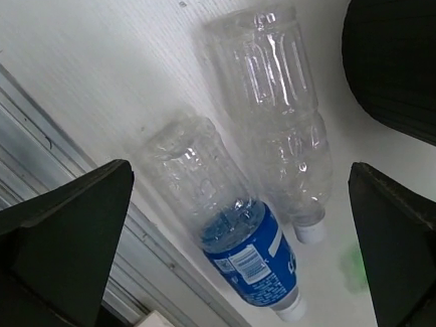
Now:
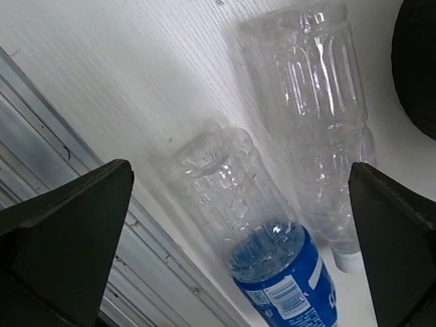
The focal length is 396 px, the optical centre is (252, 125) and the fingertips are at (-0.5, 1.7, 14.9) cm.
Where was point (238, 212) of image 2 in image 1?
[207, 193]
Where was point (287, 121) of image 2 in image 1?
[248, 109]
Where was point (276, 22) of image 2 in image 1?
[234, 22]
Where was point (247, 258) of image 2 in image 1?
[213, 230]
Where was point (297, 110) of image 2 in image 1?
[255, 98]
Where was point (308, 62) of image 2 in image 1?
[263, 57]
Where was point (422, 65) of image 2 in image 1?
[366, 57]
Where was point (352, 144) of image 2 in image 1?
[304, 128]
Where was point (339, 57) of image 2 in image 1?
[289, 52]
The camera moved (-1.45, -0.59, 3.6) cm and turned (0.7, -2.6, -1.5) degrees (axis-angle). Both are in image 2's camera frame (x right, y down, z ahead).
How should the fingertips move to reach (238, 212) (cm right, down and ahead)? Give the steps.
In image 1: (207, 193)
Lens distortion: small
With the camera's turn undone = (207, 193) rotated by (-0.7, 2.6, 1.5) degrees = (223, 197)
Disparity in x = 223 - 238 = -15 px
Pixels from centre = 223 - 252 = -29 px
Depth = (focal length · move right - pixels from centre · move ahead) / disparity = (396 · (-1.45) - (-29) · 3.6) / (-15) = (-574.2 - (-104.4)) / (-15) = -469.8 / (-15) = 31.3 cm
Right of the camera = (x - centre x) · depth / focal length = (238 - 252) · 31.3 / 396 = -1.1 cm
Down from the camera = (y - centre y) · depth / focal length = (212 - 125) · 31.3 / 396 = 6.9 cm
Offset = (right, down, depth) - fingertips = (-1.1, 6.9, 31.3) - (-0.5, 1.7, 14.9) = (-0.6, 5.2, 16.4) cm
Between the fingers? no
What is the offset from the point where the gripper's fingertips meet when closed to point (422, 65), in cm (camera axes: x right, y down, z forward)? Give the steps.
In image 1: (366, 57)
Lens distortion: small
With the camera's turn undone = (366, 57) rotated by (-0.7, 2.6, 1.5) degrees = (387, 64)
Disparity in x = 387 - 422 = -35 px
Pixels from centre = 387 - 252 = 135 px
Depth = (focal length · move right - pixels from centre · move ahead) / disparity = (396 · (-1.45) - 135 · 3.6) / (-35) = (-574.2 - 486) / (-35) = -1060.2 / (-35) = 30.3 cm
Right of the camera = (x - centre x) · depth / focal length = (422 - 252) · 30.3 / 396 = 13.0 cm
Down from the camera = (y - centre y) · depth / focal length = (65 - 125) · 30.3 / 396 = -4.6 cm
Offset = (right, down, depth) - fingertips = (13.0, -4.6, 30.3) - (-0.5, 1.7, 14.9) = (13.5, -6.3, 15.4) cm
Between the fingers? no
